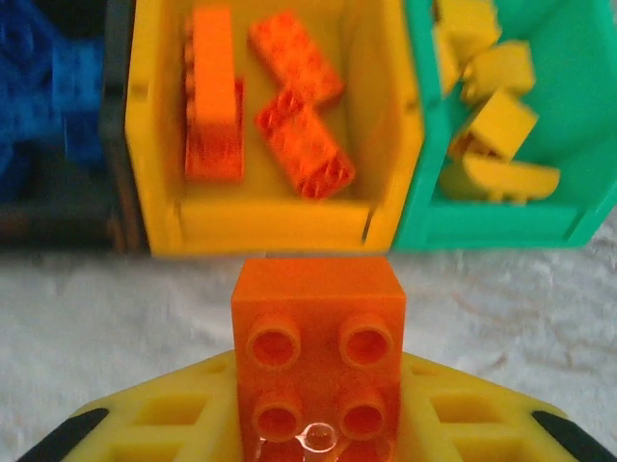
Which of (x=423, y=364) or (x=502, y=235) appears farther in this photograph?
(x=502, y=235)

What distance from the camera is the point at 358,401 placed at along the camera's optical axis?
6.9 cm

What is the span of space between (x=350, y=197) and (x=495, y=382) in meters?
0.141

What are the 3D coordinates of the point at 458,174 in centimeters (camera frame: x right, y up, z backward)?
(8.6, 3.4, -22.4)

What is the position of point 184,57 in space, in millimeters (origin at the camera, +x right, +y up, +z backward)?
(-68, 92, -197)

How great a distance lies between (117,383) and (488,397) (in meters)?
0.188

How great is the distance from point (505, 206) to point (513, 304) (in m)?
0.076

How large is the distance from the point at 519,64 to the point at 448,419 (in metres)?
0.248

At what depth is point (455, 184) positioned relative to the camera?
22.9cm

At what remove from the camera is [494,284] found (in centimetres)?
23.9

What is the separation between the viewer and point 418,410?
0.063 meters

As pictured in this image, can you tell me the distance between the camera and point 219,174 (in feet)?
0.686

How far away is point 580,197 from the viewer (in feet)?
0.694

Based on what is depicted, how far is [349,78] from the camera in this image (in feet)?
0.774

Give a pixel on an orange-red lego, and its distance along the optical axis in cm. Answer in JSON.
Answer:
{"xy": [318, 356], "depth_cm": 7.0}

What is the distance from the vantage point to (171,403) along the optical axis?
7.0cm

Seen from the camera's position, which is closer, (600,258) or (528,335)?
(528,335)

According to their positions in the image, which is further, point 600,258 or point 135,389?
point 600,258

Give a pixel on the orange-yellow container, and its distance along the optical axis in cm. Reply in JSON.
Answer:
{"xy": [270, 226], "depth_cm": 18.3}
